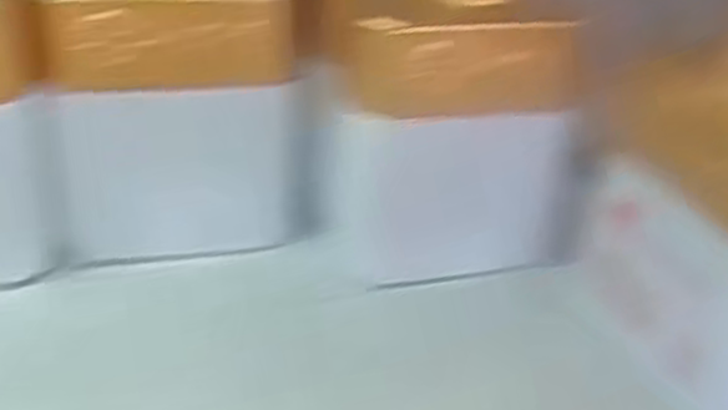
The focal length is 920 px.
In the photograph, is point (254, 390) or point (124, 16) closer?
point (124, 16)

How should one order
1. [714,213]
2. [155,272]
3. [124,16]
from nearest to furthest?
[714,213] → [124,16] → [155,272]

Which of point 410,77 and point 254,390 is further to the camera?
point 254,390

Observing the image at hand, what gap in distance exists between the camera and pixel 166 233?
473 mm

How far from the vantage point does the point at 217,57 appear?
0.419 m

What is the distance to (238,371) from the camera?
1.513 ft

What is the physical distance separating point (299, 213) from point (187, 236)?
0.191 ft

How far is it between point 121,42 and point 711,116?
0.248m

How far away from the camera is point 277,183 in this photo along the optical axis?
0.485 m

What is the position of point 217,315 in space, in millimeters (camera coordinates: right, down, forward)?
(-73, 55, 462)

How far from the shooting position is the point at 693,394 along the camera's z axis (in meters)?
0.382

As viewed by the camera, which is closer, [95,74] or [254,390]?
[95,74]

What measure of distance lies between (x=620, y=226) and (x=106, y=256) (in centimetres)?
24.7

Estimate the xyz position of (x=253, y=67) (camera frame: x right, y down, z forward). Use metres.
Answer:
(-0.050, -0.063, 0.426)

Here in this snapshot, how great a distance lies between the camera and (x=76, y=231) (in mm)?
454

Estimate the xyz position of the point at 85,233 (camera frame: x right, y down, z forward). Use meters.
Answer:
(-0.135, 0.014, 0.456)

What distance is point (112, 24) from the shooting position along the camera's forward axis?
0.399 m

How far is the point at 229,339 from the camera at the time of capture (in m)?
0.462

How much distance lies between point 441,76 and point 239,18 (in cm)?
9.3

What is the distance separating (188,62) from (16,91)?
74 mm

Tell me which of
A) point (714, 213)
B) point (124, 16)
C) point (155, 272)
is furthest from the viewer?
point (155, 272)

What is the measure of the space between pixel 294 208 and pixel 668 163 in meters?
0.196

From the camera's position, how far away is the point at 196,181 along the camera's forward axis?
477 millimetres
